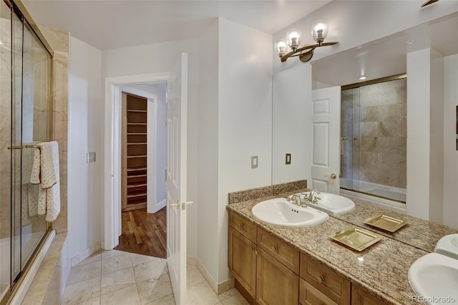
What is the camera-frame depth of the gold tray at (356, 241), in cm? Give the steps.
Edges: (330, 237), (381, 238)
True size across the line of sight ≈ 28.3 cm
Size in the image = √((381 - 330)² + (238 - 237)²) = 51 px
Focal length ≈ 210 px
Distance from the camera = focal length × true size / size in the image = 210 × 28.3 / 51 = 116.5 cm
